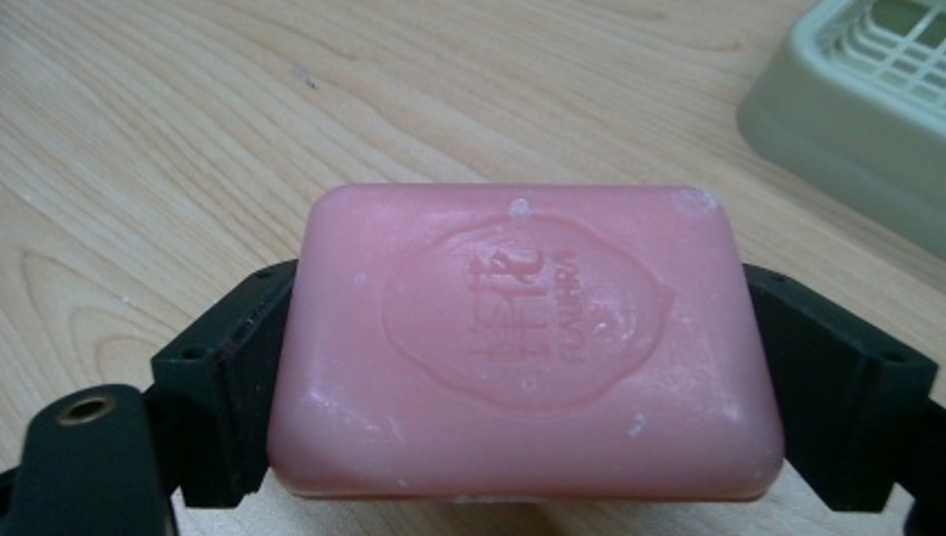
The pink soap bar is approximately 5.1 cm in width.
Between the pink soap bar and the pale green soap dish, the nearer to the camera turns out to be the pink soap bar.
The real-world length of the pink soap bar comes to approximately 7.5 cm.
